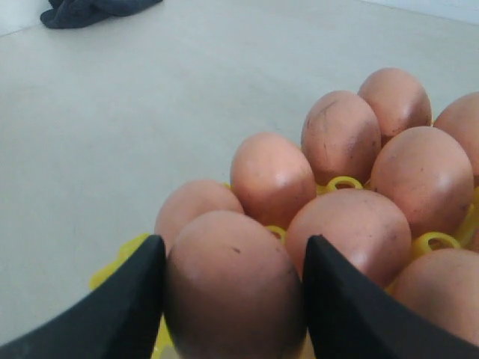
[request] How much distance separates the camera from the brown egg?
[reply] 3.7 inches
